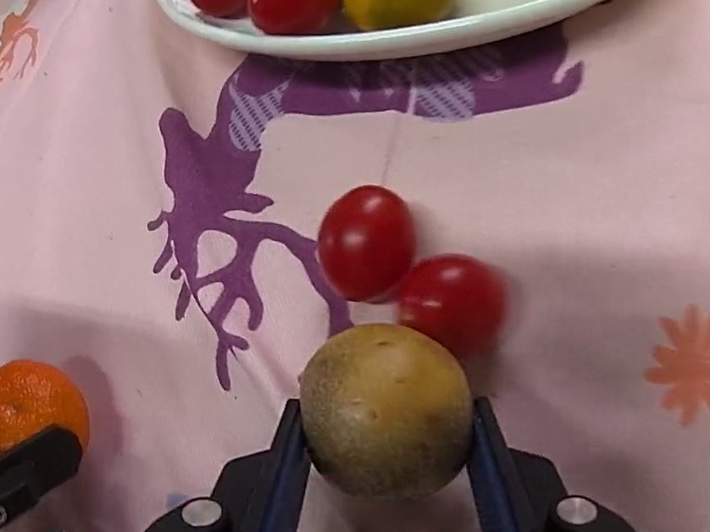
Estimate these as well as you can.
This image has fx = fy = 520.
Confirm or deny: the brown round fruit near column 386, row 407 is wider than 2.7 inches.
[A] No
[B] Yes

[A] No

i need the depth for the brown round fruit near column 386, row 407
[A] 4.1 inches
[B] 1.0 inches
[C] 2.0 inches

[A] 4.1 inches

